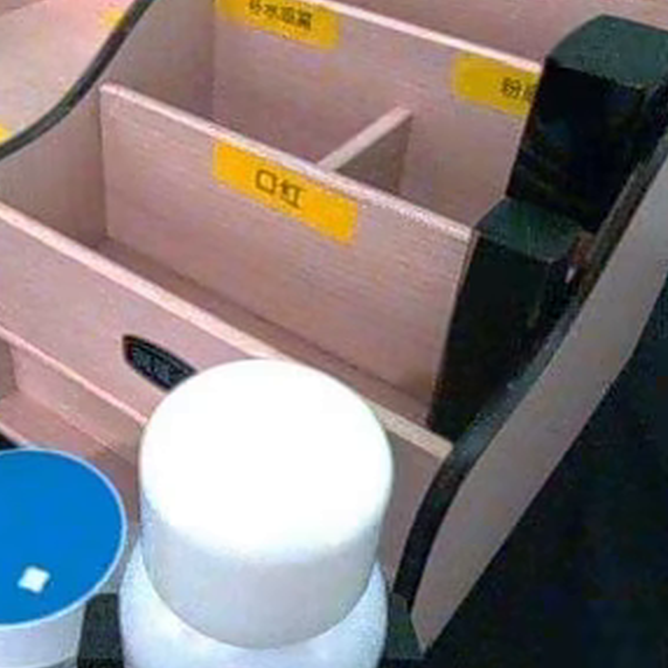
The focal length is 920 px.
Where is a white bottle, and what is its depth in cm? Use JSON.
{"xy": [251, 594], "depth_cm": 12.2}
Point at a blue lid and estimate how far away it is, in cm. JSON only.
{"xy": [17, 531], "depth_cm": 22.4}
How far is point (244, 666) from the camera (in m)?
0.141
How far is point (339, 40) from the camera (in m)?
0.297
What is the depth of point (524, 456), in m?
0.244
